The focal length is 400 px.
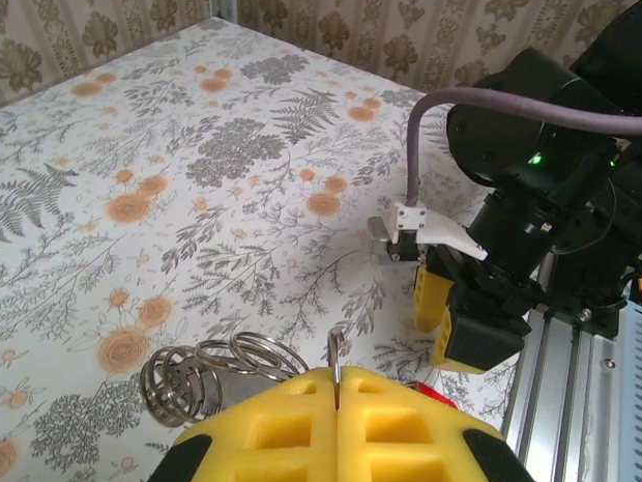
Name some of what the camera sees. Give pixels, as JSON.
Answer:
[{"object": "keyring", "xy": [206, 368]}]

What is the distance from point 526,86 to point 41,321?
0.411m

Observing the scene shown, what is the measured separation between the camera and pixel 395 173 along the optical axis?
1.777ft

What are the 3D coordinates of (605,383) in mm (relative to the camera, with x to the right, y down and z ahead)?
(266, 133, 369)

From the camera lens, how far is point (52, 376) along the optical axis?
325mm

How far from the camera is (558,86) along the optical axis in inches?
7.61

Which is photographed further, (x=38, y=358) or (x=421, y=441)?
(x=38, y=358)

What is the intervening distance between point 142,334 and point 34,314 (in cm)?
9.8

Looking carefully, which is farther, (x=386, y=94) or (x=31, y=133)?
(x=386, y=94)

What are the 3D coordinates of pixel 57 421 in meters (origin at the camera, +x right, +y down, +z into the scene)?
(-0.198, 0.136, 0.305)

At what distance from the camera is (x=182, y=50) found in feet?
2.320

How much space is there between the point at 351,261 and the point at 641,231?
276 mm

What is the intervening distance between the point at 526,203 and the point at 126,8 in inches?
28.79

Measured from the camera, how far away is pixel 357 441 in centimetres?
6.2

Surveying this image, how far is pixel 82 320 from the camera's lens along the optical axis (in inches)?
14.14

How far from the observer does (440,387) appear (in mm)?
352

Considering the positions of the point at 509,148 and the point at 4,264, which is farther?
the point at 4,264

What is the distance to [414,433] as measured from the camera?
0.072 meters
